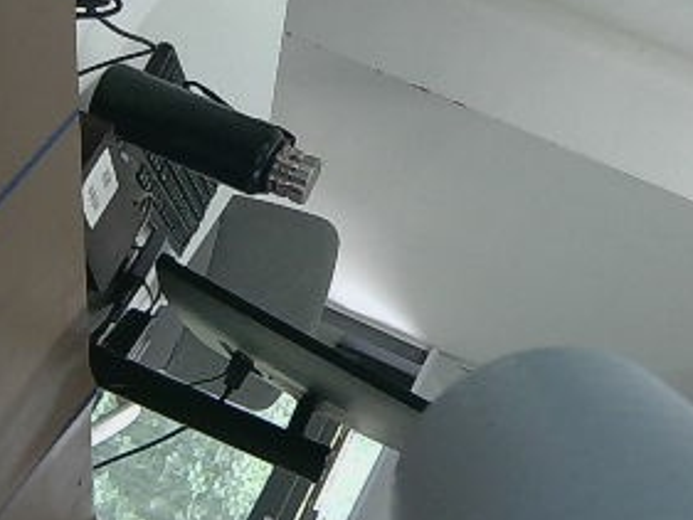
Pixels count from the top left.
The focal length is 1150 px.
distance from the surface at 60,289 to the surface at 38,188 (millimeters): 152
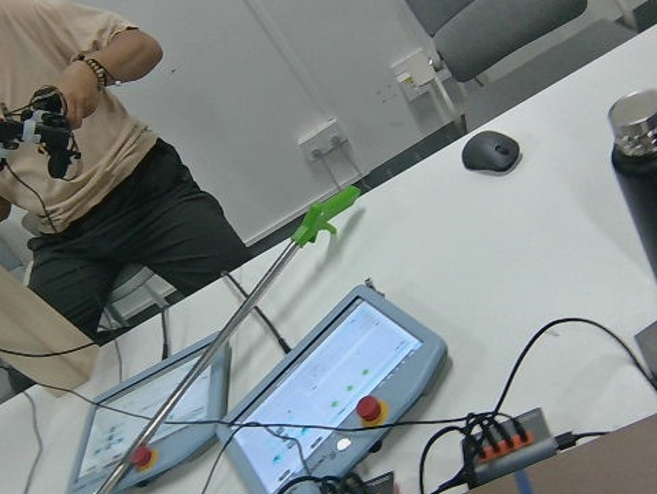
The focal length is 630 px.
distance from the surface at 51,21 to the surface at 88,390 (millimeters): 808
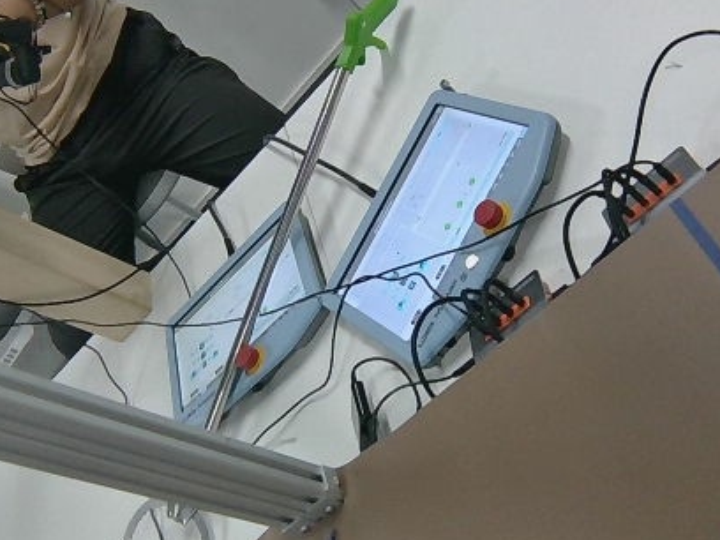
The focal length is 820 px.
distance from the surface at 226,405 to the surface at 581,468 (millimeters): 583
